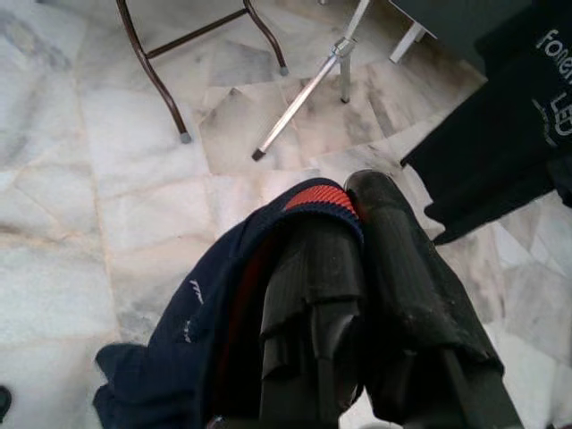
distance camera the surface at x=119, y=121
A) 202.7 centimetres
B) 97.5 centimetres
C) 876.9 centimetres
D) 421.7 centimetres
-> B
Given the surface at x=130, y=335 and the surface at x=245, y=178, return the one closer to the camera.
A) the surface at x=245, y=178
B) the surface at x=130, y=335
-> B
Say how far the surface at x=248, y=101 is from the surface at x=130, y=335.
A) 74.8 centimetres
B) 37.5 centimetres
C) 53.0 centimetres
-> A
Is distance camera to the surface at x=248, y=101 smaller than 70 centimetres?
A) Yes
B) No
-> B
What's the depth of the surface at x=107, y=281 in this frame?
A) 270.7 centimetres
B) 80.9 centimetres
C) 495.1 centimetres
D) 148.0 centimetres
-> B
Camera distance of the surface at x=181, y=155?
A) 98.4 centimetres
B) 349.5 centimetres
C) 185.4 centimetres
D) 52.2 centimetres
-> A
